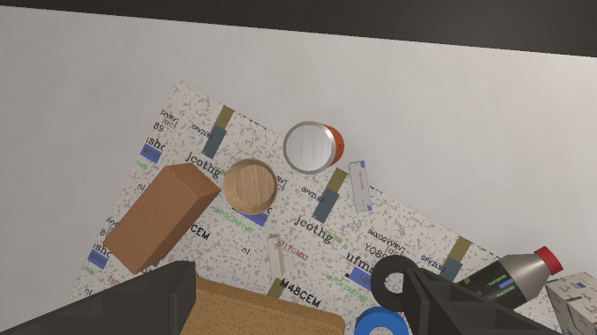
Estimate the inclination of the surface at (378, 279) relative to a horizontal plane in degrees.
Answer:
0
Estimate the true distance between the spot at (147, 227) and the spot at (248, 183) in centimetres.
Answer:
13.6
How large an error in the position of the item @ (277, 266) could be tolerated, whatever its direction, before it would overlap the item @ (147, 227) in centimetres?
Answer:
8.9
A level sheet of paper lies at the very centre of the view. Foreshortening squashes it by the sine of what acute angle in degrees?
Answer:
79
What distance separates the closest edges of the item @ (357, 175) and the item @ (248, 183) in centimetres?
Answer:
9.2
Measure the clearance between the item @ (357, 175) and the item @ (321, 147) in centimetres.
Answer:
1.3
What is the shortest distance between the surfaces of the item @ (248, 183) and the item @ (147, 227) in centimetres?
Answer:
1.0
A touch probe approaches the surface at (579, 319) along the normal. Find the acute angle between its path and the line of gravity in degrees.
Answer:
90
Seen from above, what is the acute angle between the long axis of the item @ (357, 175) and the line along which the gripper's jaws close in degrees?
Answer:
79
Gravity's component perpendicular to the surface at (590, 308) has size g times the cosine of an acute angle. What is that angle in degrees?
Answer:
90
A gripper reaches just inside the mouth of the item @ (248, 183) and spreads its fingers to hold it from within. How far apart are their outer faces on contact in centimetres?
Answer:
7.1
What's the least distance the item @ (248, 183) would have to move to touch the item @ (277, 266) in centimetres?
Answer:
3.3
